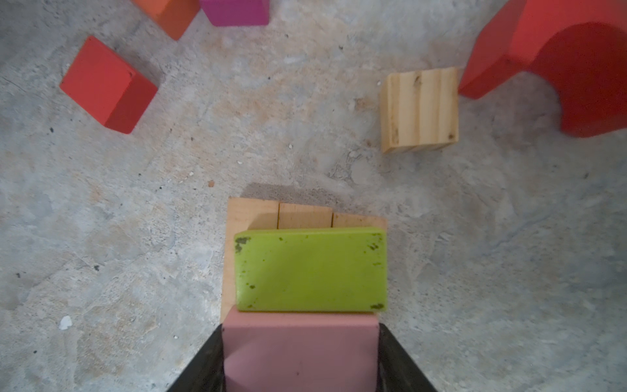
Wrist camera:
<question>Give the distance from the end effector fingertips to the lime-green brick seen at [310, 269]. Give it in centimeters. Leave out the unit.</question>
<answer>3.0</answer>
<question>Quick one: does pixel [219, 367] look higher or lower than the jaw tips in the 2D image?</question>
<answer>lower</answer>
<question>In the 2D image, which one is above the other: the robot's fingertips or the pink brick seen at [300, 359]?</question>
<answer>the robot's fingertips</answer>
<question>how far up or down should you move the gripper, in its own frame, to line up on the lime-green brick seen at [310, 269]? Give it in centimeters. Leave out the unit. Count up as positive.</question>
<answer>2.9</answer>
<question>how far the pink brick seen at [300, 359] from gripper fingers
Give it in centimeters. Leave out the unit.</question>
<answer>0.9</answer>
